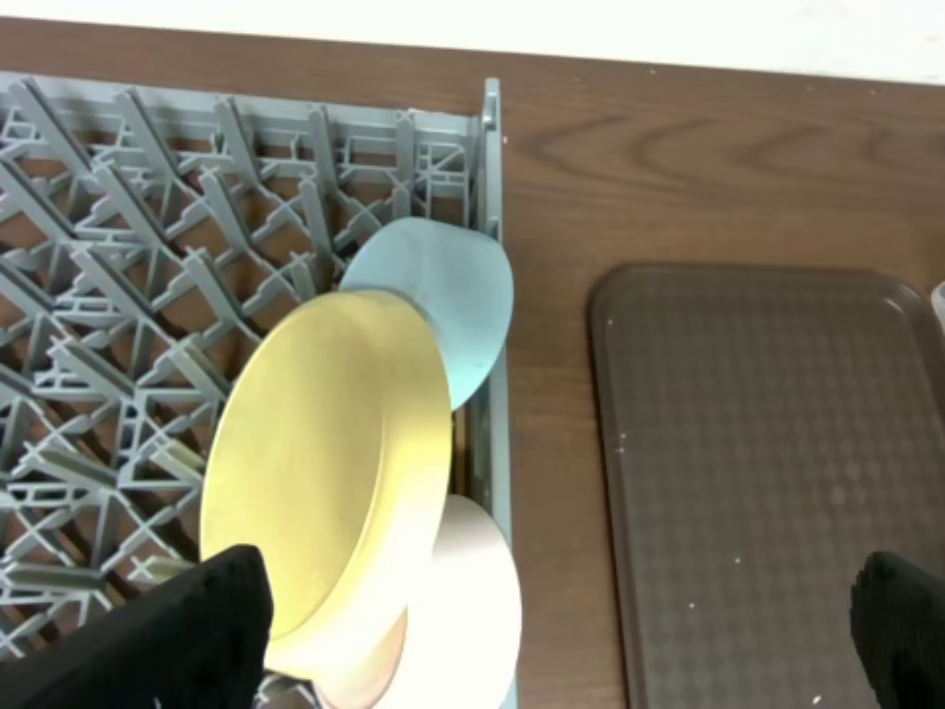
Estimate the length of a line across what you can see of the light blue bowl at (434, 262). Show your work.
True size ≈ 9.1 cm
Edges: (383, 229), (499, 350)
Size in pixels = √((499 − 383)² + (350 − 229)²) = 168 px
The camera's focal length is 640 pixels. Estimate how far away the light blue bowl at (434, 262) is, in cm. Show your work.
Depth = focal length × true size ÷ size in pixels = 640 × 9.1 ÷ 168 = 34.7 cm
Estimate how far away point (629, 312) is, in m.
0.484
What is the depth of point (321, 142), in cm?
44.9
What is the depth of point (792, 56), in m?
0.605
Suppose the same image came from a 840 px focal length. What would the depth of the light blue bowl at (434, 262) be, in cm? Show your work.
Depth = focal length × true size ÷ size in pixels = 840 × 9.1 ÷ 168 = 45.5 cm
